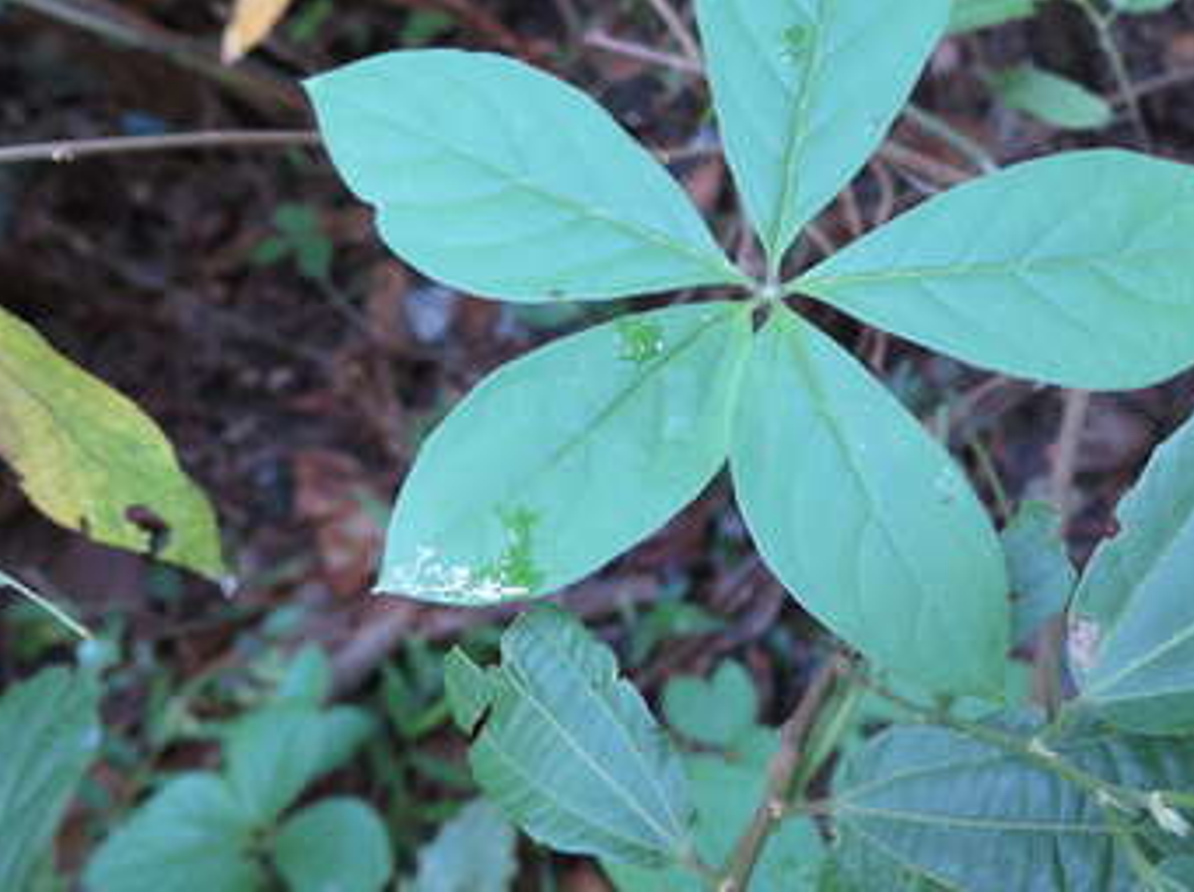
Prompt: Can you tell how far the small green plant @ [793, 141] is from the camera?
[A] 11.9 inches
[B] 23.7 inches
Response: [A]

